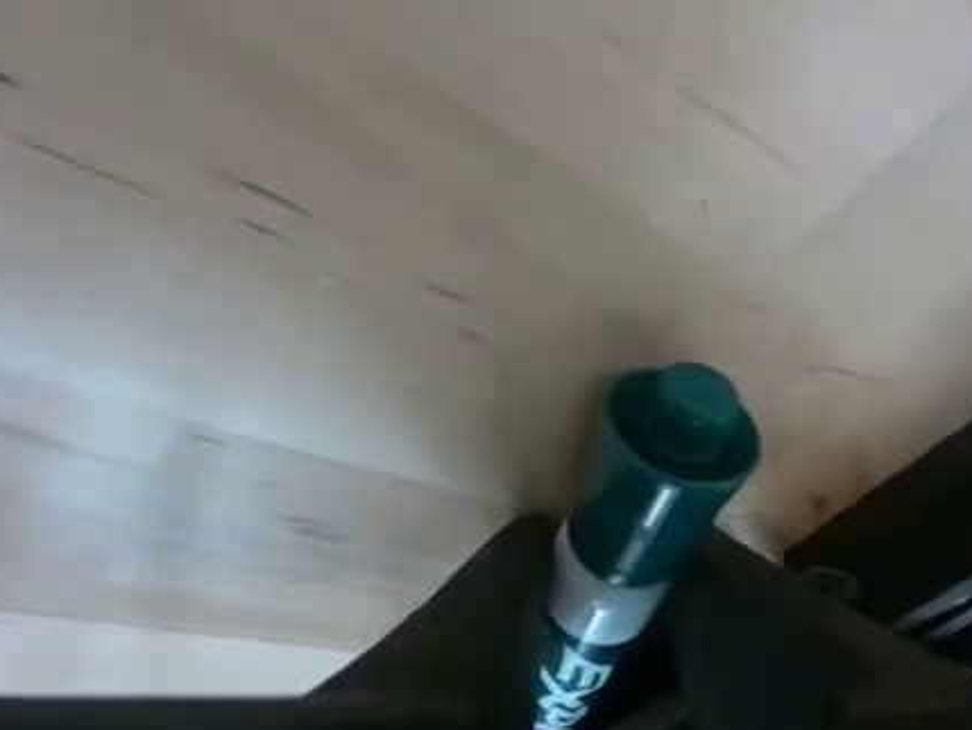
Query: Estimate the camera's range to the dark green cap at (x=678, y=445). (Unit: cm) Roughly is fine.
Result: Roughly 8 centimeters
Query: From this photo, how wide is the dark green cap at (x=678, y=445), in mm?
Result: Roughly 16 millimeters
